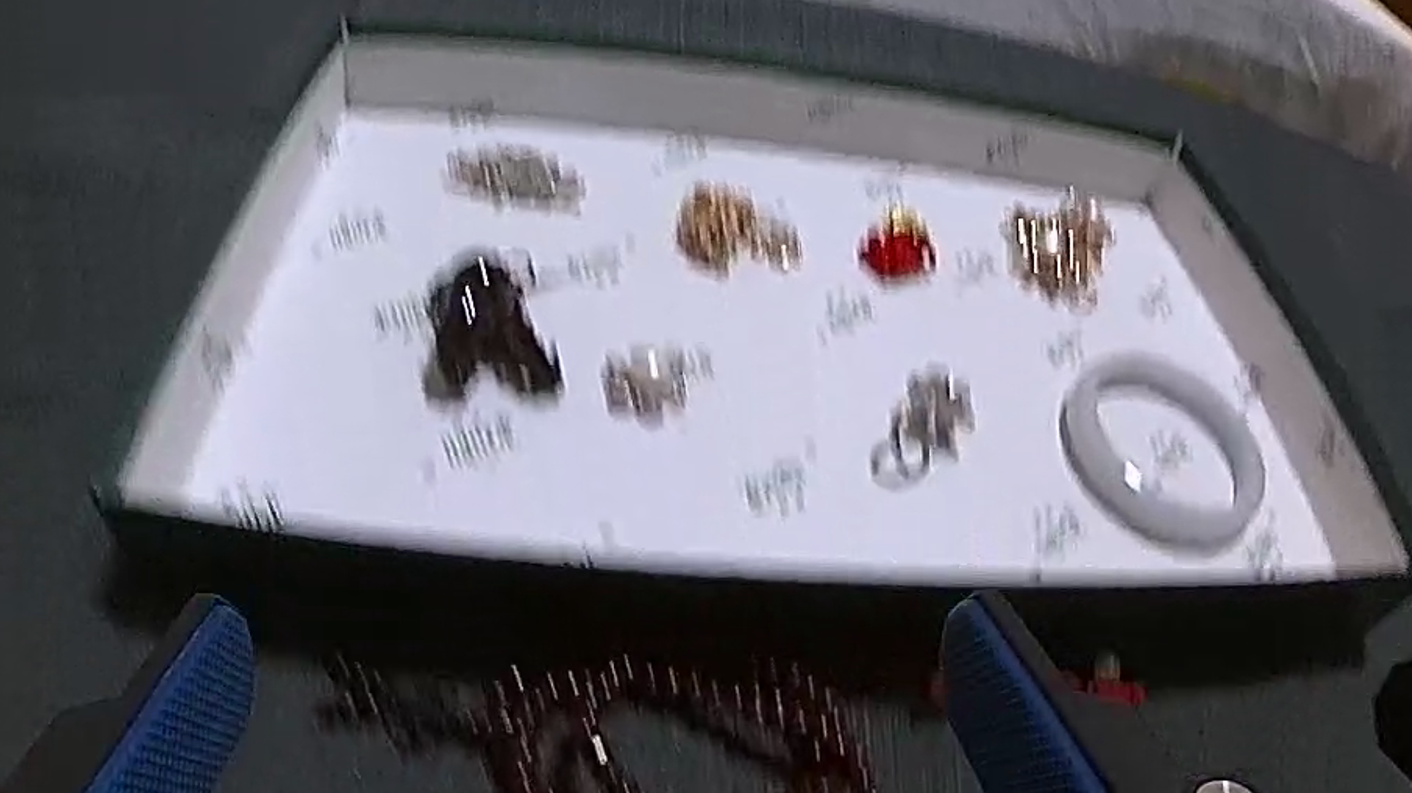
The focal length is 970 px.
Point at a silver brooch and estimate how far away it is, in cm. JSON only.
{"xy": [533, 178], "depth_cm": 31.2}
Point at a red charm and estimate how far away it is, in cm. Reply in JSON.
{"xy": [897, 250], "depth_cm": 29.1}
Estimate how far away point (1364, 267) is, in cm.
36.3
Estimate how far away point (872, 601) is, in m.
0.173
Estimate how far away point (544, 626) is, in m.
0.183
